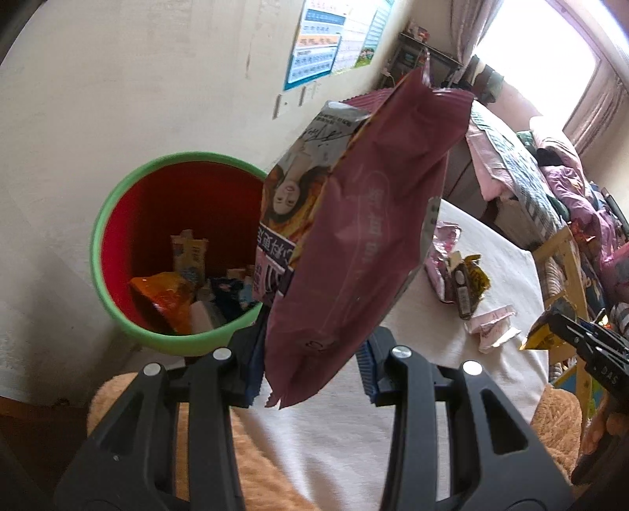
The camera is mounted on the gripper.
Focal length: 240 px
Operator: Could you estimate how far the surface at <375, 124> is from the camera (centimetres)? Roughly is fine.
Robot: ~7 cm.
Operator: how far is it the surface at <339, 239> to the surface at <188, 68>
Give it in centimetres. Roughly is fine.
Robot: ~44 cm.
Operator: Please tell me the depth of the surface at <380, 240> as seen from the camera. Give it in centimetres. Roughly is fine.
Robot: ~7 cm.
